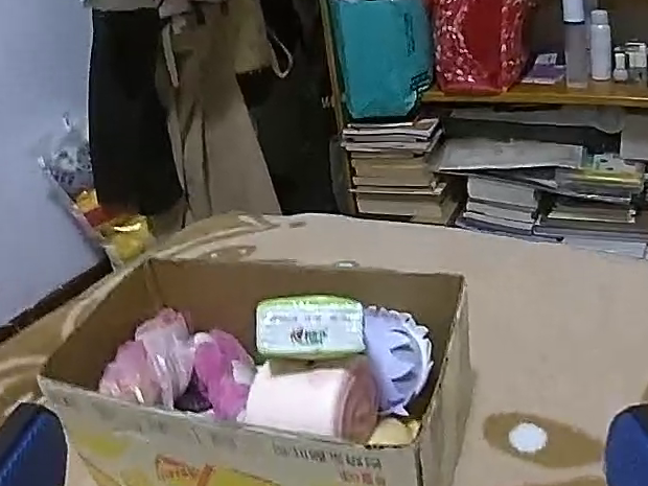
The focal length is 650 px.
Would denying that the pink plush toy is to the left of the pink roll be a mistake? yes
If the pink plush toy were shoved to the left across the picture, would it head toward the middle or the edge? the edge
